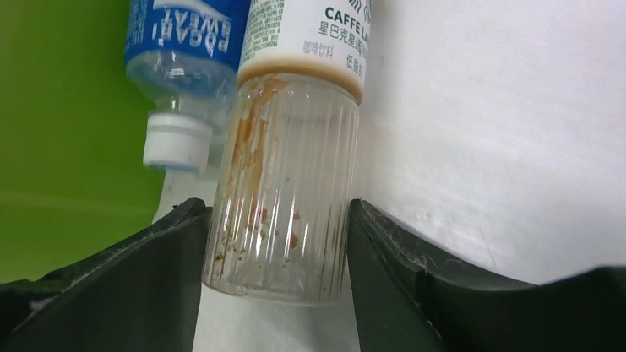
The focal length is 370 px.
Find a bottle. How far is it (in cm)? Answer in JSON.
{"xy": [280, 210], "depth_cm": 11.5}
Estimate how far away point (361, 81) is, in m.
0.14
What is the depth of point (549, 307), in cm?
3.9
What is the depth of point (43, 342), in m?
0.05
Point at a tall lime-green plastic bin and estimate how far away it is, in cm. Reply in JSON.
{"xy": [44, 191], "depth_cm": 16.7}
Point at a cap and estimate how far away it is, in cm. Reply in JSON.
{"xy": [178, 136], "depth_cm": 16.4}
